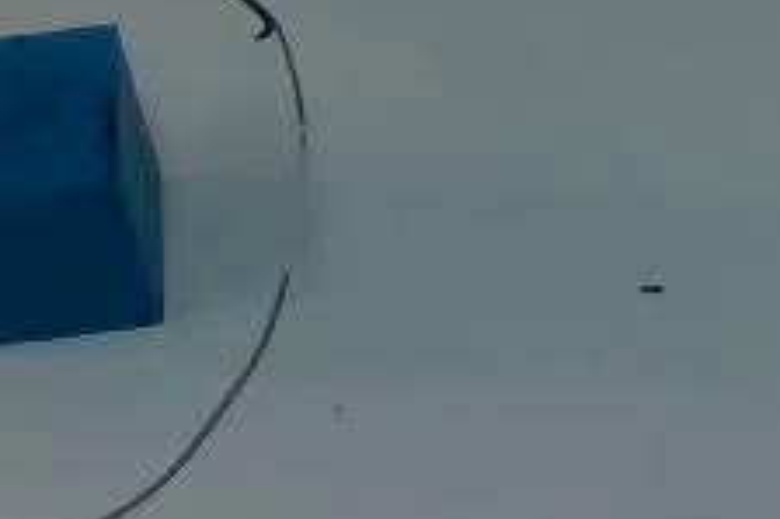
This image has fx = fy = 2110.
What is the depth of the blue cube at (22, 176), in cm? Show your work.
True size ≈ 6.6 cm
Edge pixels: (6, 40), (41, 334)
Size in the image = √((41 − 6)² + (334 − 40)²) = 296 px
Distance from the camera = focal length × true size ÷ size in the image = 2110 × 6.6 ÷ 296 = 47.0 cm
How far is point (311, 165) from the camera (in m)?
0.52
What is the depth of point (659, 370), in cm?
46.8
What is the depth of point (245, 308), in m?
0.49
